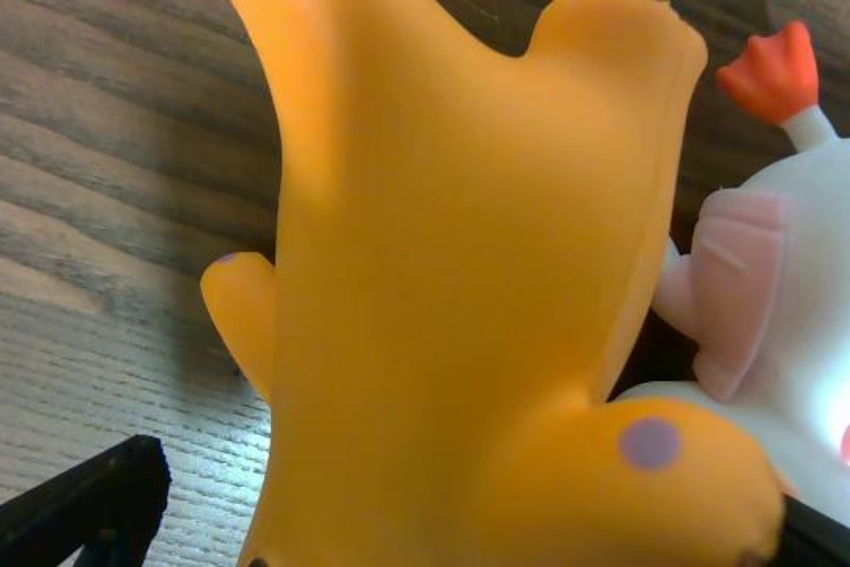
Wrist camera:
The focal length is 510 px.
Prompt: Let me know the depth of the orange toy animal at (x=430, y=333). (in inches)
Response: 3.0 inches

Prompt: By how much, and which way, is the orange toy animal at (x=430, y=333) off to the side of the gripper (inches)?
Response: 0.2 inches right

